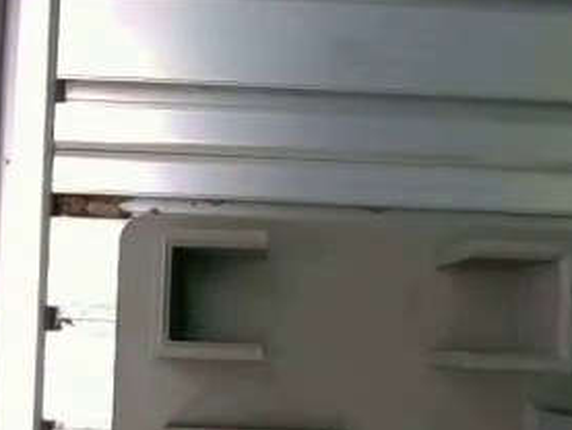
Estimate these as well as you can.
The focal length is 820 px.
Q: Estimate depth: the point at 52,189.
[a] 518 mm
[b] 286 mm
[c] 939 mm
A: [b] 286 mm
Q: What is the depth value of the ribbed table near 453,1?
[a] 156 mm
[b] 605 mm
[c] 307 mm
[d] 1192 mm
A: [c] 307 mm
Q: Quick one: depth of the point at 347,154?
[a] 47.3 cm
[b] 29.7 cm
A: [b] 29.7 cm
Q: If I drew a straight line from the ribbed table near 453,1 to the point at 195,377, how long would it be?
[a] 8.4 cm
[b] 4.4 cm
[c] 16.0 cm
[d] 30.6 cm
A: [c] 16.0 cm
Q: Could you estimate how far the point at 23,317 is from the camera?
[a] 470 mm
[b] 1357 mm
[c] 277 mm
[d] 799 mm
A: [c] 277 mm
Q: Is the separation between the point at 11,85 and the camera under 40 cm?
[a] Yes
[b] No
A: [a] Yes
